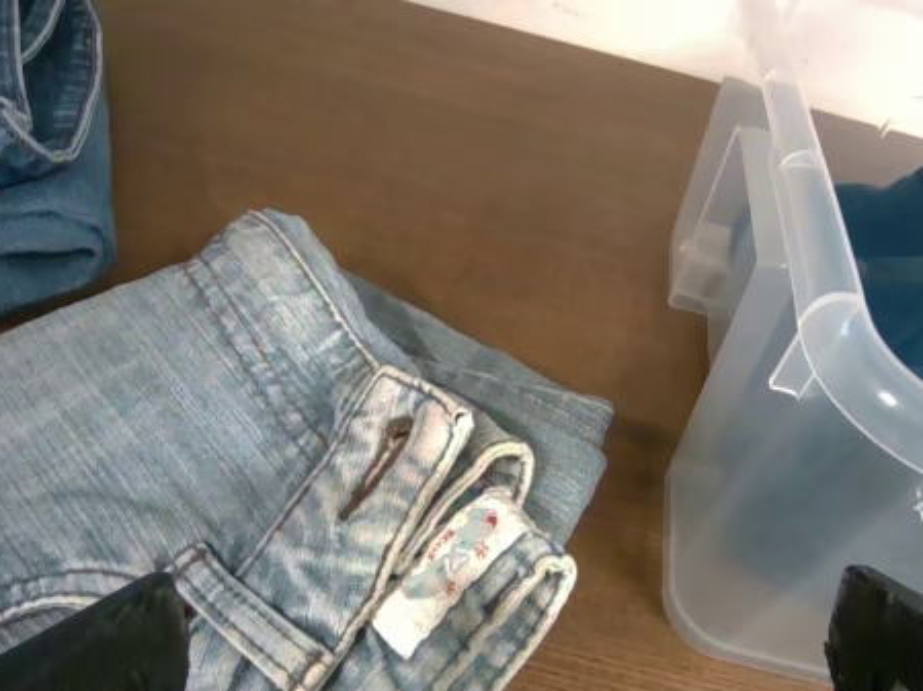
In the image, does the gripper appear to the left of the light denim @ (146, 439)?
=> No
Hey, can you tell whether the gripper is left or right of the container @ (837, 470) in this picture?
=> Left
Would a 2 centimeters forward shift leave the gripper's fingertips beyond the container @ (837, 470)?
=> No
